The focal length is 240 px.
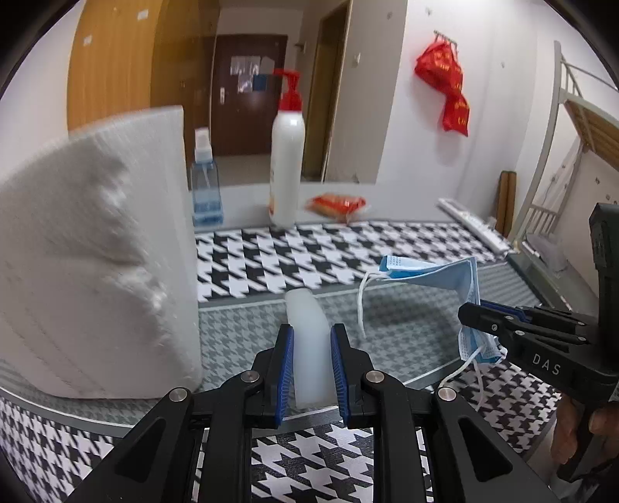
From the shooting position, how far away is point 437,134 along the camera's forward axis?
3.853 ft

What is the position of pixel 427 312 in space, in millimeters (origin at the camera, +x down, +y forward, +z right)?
(44, 218, 117)

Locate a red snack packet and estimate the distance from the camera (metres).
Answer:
(337, 204), 0.336 metres

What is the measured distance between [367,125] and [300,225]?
1.351 metres

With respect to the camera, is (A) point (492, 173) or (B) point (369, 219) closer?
(B) point (369, 219)

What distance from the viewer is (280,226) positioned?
0.303 metres

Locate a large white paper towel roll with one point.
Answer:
[93,251]

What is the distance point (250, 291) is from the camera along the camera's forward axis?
0.709ft

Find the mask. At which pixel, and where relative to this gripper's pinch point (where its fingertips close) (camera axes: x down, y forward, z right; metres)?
(436,276), offset (-0.029, 0.049, 0.105)

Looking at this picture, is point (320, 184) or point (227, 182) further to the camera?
point (227, 182)

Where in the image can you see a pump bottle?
(286, 154)

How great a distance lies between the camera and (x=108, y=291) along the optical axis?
0.210 ft

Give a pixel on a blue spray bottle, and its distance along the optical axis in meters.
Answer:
(205, 190), 0.270 meters

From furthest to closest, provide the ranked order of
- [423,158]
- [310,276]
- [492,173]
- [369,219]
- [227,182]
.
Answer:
1. [227,182]
2. [492,173]
3. [423,158]
4. [369,219]
5. [310,276]

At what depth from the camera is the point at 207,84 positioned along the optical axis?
2.227 metres

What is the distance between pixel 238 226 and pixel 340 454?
278mm

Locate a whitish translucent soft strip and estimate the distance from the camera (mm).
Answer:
(308, 340), 125 mm

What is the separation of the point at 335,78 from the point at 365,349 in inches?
96.63

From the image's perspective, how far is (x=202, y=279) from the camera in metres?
0.220

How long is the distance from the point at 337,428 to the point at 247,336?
0.098 m

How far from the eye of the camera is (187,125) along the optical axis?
1617mm

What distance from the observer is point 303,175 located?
274.7cm

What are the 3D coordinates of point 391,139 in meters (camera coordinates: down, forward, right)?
(-0.732, 1.157, 0.456)
